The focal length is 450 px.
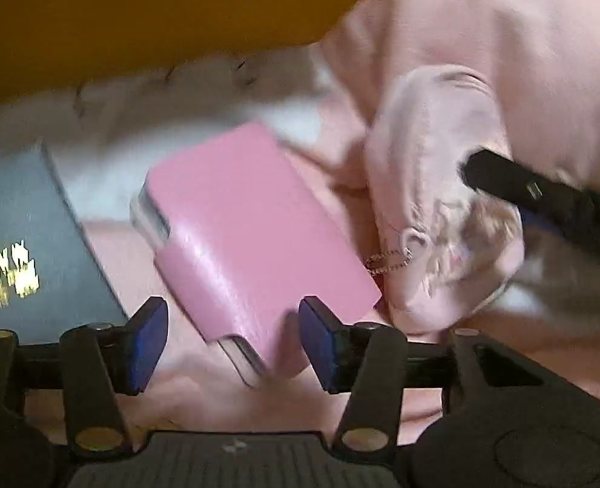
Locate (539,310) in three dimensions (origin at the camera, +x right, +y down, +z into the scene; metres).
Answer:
(0.138, 0.040, 0.230)

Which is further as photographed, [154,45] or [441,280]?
[441,280]

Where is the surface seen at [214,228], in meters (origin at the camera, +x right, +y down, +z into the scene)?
(-0.030, -0.005, 0.156)

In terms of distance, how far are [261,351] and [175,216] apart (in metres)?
0.056

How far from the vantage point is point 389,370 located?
8.9 cm

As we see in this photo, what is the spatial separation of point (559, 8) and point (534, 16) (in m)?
0.016

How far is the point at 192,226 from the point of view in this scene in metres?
0.152

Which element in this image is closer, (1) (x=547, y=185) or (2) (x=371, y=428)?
(2) (x=371, y=428)

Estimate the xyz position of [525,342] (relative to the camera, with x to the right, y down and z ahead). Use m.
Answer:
(0.130, 0.057, 0.230)

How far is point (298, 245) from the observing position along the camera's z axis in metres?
0.172

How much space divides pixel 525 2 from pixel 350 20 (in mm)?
100

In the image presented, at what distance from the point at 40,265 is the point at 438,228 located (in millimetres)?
156

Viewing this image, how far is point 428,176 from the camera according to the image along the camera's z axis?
0.591ft

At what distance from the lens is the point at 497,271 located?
211mm

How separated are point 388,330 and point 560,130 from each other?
0.534 feet

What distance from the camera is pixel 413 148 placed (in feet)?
0.578

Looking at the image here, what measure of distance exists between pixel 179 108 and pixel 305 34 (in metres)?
0.084

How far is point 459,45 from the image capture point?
0.195 metres

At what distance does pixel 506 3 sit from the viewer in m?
0.181

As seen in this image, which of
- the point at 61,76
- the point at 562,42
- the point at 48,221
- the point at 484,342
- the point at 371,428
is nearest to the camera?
the point at 371,428

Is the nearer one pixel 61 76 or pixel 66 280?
pixel 66 280

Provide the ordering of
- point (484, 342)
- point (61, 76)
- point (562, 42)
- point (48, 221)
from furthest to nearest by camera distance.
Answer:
point (562, 42)
point (61, 76)
point (48, 221)
point (484, 342)

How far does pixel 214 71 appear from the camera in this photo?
20.5cm
